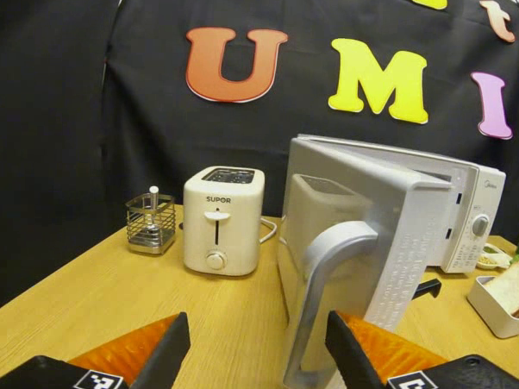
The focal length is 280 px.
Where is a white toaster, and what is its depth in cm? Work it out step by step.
Position in the image: (224, 190)
Endpoints: (184, 217), (259, 223)
Apparent size = √((259 − 184)² + (223 − 217)²) = 75 px
Actual size ≈ 11.1 cm
Distance from the camera = focal length × actual size ÷ apparent size = 280 × 11.1 ÷ 75 = 41.4 cm
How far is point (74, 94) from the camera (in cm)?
56.6
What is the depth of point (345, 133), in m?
0.79
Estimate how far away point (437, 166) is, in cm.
39.5
